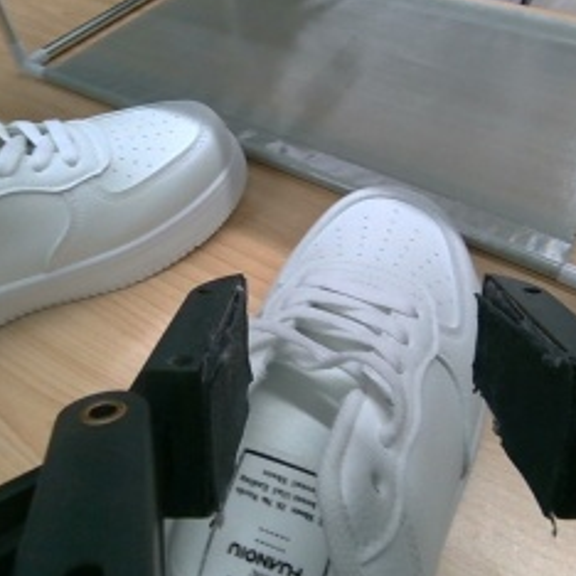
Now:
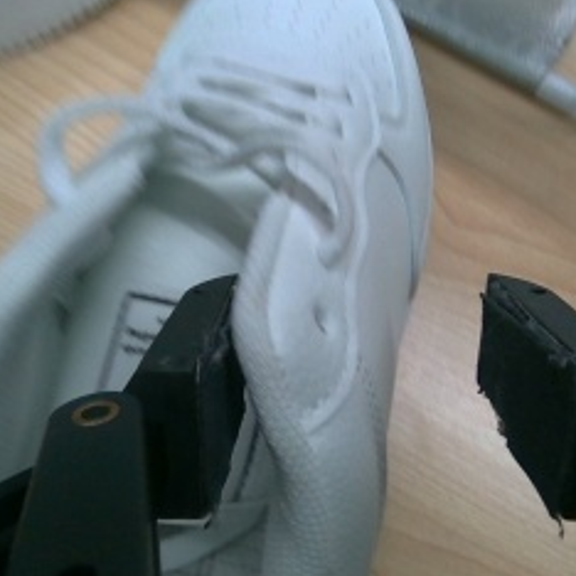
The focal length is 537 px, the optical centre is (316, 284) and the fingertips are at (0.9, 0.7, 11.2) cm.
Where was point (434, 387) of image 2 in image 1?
[506, 546]
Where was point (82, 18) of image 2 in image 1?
[190, 249]
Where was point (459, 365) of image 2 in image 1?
[526, 525]
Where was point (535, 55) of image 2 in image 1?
[551, 249]
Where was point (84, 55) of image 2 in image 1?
[191, 277]
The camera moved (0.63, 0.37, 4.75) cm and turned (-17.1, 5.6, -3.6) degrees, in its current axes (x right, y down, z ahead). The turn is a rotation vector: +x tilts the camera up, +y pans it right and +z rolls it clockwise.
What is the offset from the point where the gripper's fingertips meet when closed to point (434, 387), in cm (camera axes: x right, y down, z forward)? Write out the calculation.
In image 1: (506, 546)
Lens distortion: small, but the parallax is too slight for a reliable depth
Estimated depth ≈ 19.0 cm
Right of the camera = (x - centre x) × depth / focal length = (434 - 316) × 19.0 / 537 = 4.2 cm
Down from the camera = (y - centre y) × depth / focal length = (387 - 284) × 19.0 / 537 = 3.6 cm
From the fingertips = (right, down, depth) - fingertips = (4.2, 3.6, 19.0) - (0.9, 0.7, 11.2) = (3.3, 2.9, 7.8) cm
Between the fingers? no
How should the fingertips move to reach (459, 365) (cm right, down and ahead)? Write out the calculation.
In image 1: (526, 525)
Lens distortion: small, but the parallax is too slight for a reliable depth
Estimated depth ≈ 19.3 cm
Right of the camera = (x - centre x) × depth / focal length = (459 - 316) × 19.3 / 537 = 5.1 cm
Down from the camera = (y - centre y) × depth / focal length = (365 - 284) × 19.3 / 537 = 2.9 cm
From the fingertips = (right, down, depth) - fingertips = (5.1, 2.9, 19.3) - (0.9, 0.7, 11.2) = (4.2, 2.2, 8.1) cm
Between the fingers? no
